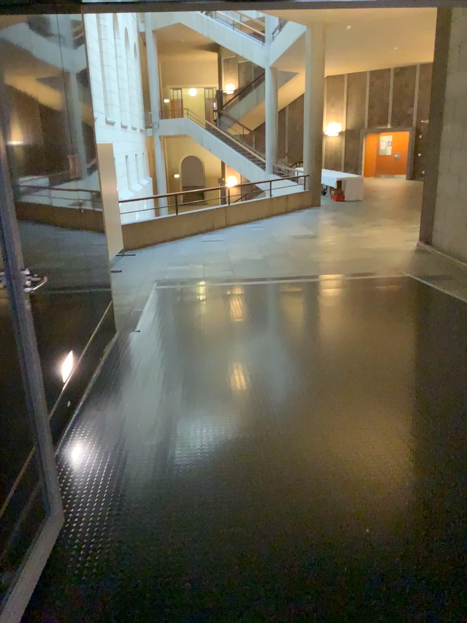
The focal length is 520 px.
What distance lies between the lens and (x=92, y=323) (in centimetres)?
418

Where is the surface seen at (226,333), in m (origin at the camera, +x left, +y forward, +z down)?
(0.06, 4.72, 0.26)

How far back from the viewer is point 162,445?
9.36ft

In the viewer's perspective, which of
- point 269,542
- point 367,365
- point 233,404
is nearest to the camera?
point 269,542

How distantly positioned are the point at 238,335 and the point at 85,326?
4.41ft

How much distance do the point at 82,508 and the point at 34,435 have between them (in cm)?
53

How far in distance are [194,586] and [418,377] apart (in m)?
2.31

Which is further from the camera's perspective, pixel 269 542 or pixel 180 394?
pixel 180 394

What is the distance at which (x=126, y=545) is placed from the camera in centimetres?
208

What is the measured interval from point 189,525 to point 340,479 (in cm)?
76

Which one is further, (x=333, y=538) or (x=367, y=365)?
(x=367, y=365)

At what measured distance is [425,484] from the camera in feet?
7.93

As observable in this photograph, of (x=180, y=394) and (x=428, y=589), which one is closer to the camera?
(x=428, y=589)

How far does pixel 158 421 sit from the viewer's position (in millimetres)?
3150

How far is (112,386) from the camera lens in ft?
12.1

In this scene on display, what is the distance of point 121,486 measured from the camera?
2467mm

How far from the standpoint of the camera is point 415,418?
10.0 ft

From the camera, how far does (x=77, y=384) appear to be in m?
3.33

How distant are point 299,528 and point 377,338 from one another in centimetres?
251

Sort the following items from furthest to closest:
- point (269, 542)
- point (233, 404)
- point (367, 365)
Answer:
point (367, 365), point (233, 404), point (269, 542)

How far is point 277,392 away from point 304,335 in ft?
3.77

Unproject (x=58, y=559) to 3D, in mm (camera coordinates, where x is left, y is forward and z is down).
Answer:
(668, 1986, 979)

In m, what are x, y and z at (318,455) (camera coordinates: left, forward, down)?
(-0.45, 2.68, 0.78)
